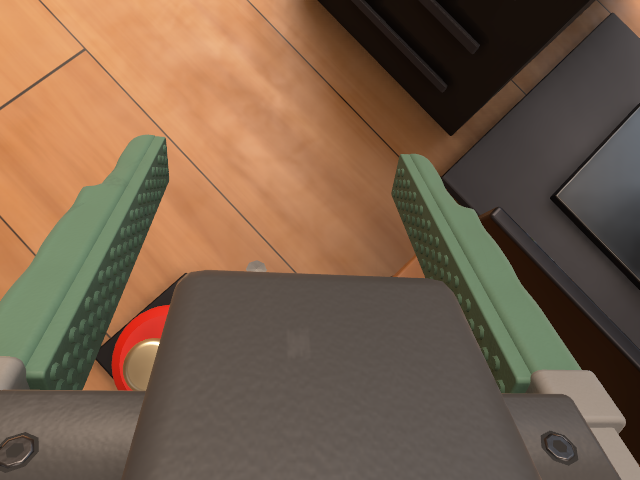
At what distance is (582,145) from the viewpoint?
16.96 inches

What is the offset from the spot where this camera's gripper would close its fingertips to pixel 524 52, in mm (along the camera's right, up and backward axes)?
(145, 95, -135)

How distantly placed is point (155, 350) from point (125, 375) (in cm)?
2.0

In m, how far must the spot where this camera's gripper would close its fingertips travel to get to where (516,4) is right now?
0.210

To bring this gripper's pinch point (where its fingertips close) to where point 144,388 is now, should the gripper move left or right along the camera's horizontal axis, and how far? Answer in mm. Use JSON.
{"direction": "left", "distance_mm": 85}

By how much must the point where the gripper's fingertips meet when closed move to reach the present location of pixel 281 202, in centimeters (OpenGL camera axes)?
(-2.0, 0.6, -23.1)

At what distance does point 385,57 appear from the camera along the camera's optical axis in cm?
41.7

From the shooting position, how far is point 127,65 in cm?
40.1

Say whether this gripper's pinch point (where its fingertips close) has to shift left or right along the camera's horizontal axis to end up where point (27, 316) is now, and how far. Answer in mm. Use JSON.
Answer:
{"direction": "left", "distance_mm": 40}

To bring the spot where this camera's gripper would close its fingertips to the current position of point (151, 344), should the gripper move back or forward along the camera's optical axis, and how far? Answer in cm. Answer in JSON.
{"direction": "forward", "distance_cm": 9.6}

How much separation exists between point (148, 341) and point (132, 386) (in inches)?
1.00

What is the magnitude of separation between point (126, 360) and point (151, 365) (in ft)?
0.046

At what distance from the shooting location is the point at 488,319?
9.7cm

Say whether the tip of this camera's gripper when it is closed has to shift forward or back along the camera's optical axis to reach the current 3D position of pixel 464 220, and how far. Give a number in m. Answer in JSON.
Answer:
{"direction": "back", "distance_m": 0.036}

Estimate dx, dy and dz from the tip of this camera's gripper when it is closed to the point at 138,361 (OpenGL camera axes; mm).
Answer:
(-89, -94, -94)

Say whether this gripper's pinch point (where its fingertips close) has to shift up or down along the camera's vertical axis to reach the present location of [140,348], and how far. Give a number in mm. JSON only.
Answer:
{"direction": "down", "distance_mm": 87}

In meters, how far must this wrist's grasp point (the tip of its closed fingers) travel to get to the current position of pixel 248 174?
0.238

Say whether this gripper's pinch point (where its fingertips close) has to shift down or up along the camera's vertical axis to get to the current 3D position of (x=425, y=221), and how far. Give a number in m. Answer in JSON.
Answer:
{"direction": "down", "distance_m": 0.021}

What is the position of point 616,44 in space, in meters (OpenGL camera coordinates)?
(0.291, 0.192, -0.456)

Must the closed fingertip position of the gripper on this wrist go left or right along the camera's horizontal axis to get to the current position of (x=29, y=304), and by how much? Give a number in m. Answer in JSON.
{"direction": "left", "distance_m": 0.041}
